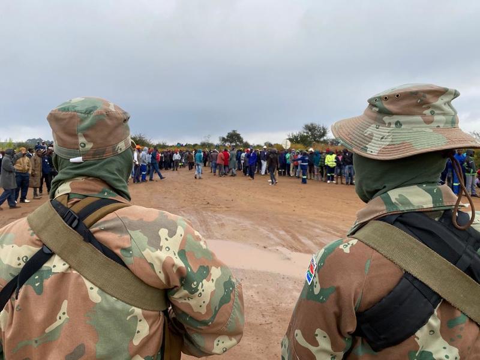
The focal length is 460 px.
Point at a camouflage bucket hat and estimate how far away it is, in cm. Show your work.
Location: (89, 129)
Endpoints: (50, 126), (129, 131)
Apparent span = √((129 − 50)² + (131 − 126)²) = 79 px
True span ≈ 19.3 cm
Distance from the camera = focal length × true span ÷ apparent span = 460 × 19.3 ÷ 79 = 112.4 cm
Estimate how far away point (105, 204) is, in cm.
110.6
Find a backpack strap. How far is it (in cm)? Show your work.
Location: (93, 261)
Endpoints: (29, 215), (161, 311)
Apparent span = √((161 − 29)² + (311 − 215)²) = 163 px
True span ≈ 37.4 cm
Distance from the camera = focal length × true span ÷ apparent span = 460 × 37.4 ÷ 163 = 105.5 cm
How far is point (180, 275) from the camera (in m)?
1.079
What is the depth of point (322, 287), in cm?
102.6
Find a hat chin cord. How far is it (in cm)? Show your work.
Location: (461, 195)
Endpoints: (452, 154), (465, 229)
Apparent span = √((465 − 452)² + (229 − 154)²) = 76 px
True span ≈ 17.7 cm
Distance from the camera = focal length × true span ÷ apparent span = 460 × 17.7 ÷ 76 = 107.1 cm
